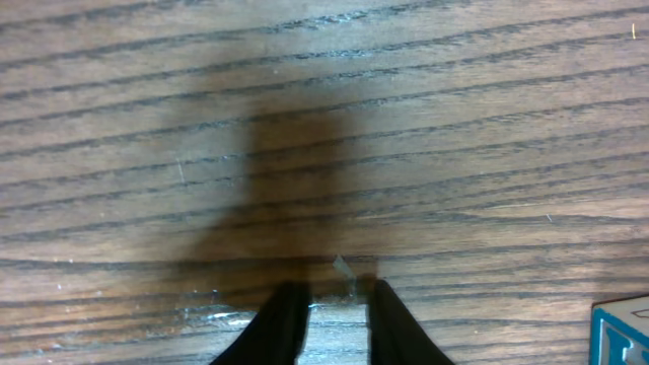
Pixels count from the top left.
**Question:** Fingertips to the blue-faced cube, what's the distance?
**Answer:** Around 93 mm to the blue-faced cube.

